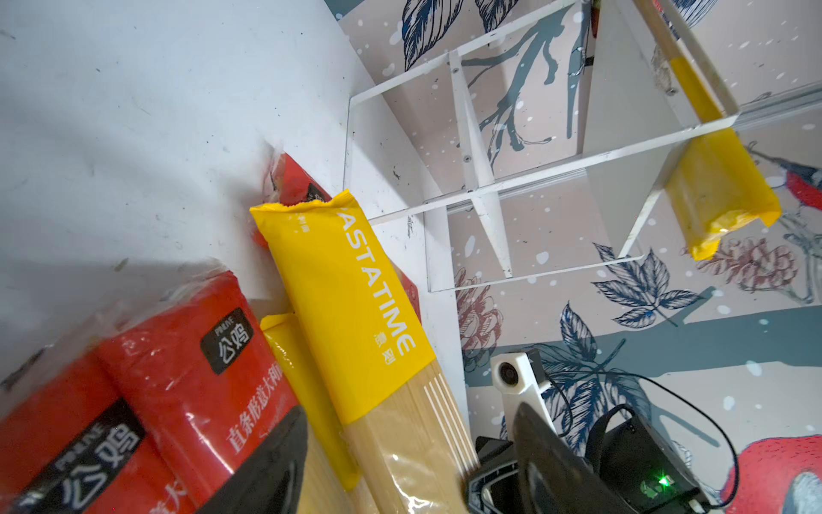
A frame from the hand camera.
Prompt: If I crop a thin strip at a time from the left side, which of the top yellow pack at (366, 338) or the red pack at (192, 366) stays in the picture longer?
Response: The top yellow pack

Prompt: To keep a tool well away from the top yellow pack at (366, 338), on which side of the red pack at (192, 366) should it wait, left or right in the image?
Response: Left

